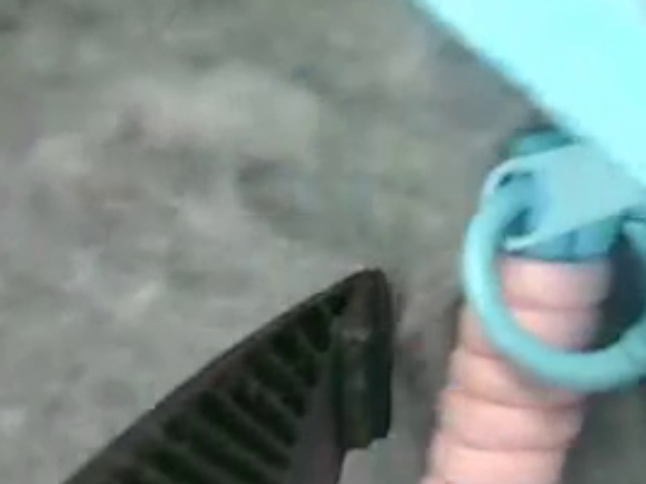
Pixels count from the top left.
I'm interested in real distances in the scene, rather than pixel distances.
Euclidean pixel [477, 85]–pixel [68, 173]:
5cm
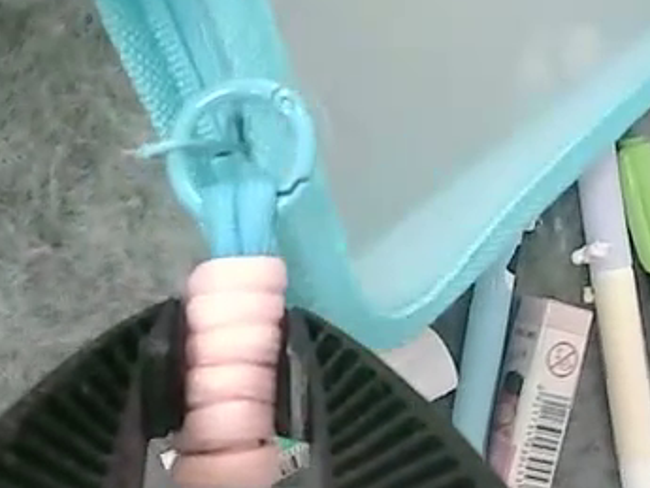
Euclidean pixel [32, 281]–pixel [21, 31]:
7cm
